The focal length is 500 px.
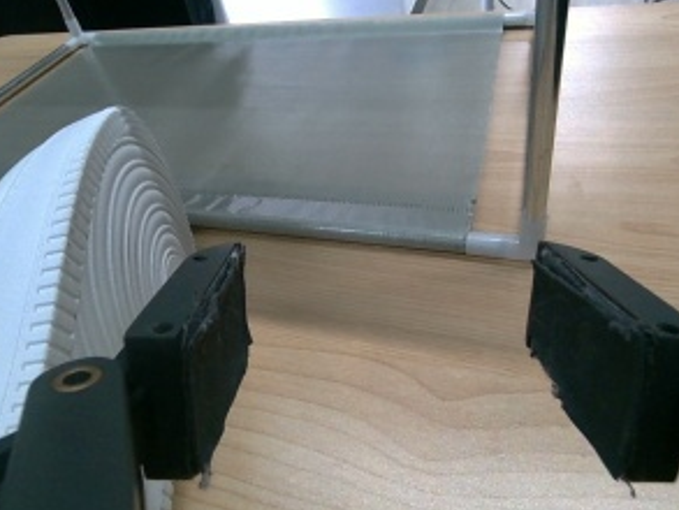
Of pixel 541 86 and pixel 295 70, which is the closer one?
pixel 541 86

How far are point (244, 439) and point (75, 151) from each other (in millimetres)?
123

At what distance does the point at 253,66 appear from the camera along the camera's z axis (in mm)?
426

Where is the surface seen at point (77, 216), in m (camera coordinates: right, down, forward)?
(-0.077, -0.011, 0.148)

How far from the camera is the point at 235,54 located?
1.473ft

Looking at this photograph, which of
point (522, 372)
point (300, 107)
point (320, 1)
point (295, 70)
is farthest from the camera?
point (320, 1)

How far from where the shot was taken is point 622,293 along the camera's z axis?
78 millimetres

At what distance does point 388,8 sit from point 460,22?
157.6 centimetres

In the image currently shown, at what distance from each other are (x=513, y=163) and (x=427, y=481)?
0.609 ft

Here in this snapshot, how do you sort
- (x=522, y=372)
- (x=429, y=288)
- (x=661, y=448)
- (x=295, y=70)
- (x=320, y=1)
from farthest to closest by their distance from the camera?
(x=320, y=1), (x=295, y=70), (x=429, y=288), (x=522, y=372), (x=661, y=448)

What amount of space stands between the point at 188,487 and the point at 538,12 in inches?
8.15

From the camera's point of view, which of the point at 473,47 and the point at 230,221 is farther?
the point at 473,47

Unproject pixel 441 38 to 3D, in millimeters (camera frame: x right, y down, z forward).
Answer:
(84, -177, 407)

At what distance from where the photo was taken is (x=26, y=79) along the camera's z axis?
19.06 inches

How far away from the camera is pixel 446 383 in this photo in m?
0.201

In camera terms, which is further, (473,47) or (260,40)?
(260,40)

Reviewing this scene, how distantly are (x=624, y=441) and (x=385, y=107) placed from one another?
12.00 inches

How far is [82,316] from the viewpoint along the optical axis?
5.46 inches

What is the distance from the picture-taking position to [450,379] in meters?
0.202

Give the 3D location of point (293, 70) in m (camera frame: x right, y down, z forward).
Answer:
(-0.038, -0.151, 0.410)

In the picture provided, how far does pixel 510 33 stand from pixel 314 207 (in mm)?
241

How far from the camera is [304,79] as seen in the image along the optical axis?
394 millimetres

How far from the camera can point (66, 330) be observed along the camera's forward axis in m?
0.131
